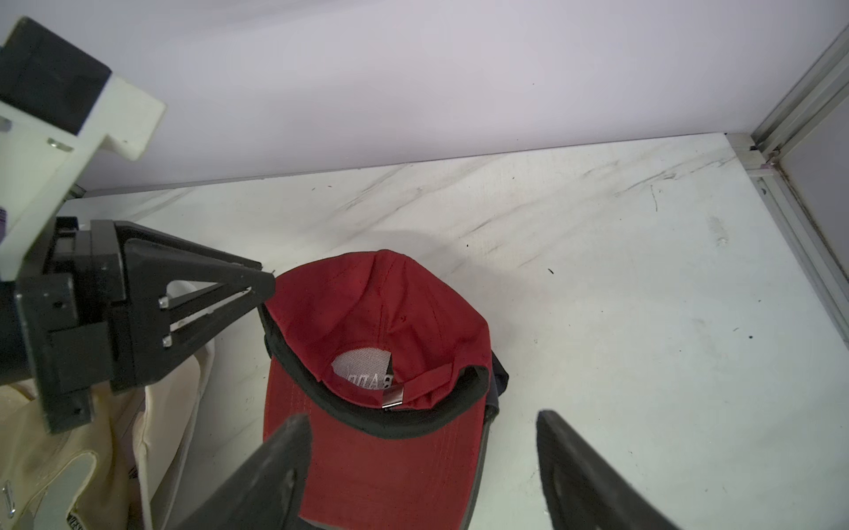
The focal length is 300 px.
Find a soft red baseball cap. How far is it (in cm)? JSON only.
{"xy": [378, 341], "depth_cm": 31.3}
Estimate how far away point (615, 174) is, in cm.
38.1
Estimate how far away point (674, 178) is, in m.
0.363
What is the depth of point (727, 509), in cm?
22.9
